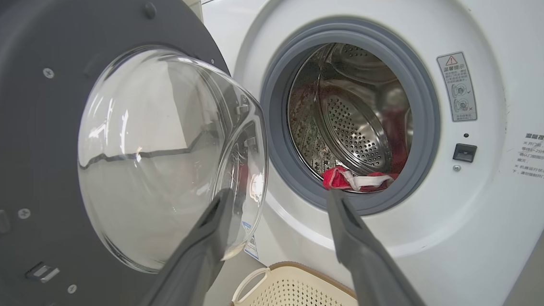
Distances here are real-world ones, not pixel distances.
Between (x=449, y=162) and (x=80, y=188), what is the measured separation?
42.3cm

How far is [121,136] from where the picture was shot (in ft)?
0.73

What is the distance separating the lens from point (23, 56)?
17.0cm

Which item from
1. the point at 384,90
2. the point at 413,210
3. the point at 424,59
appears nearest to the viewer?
the point at 424,59

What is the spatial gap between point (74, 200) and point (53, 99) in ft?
0.28

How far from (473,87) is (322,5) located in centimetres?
23.4

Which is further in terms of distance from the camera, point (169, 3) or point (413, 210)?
point (413, 210)

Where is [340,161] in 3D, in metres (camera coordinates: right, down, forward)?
(0.244, 0.030, 0.845)

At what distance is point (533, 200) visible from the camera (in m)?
0.25

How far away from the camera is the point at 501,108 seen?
256 millimetres

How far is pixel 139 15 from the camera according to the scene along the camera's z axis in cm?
27.4

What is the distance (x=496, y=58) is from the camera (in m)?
0.24

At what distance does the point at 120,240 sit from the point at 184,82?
7.41 inches

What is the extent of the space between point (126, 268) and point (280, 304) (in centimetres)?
47.4

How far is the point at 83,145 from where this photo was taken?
0.671 feet

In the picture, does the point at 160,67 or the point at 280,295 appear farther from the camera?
the point at 280,295

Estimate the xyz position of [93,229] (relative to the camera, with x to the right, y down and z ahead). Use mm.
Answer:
(-164, 70, 207)

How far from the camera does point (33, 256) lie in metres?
0.16

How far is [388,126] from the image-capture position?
71.2 cm

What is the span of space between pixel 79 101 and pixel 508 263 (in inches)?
20.24

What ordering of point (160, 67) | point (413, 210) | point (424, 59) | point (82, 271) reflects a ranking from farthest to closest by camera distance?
point (413, 210), point (424, 59), point (160, 67), point (82, 271)

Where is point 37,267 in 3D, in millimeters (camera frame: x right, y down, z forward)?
(-177, 85, 161)

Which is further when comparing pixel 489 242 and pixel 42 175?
pixel 489 242
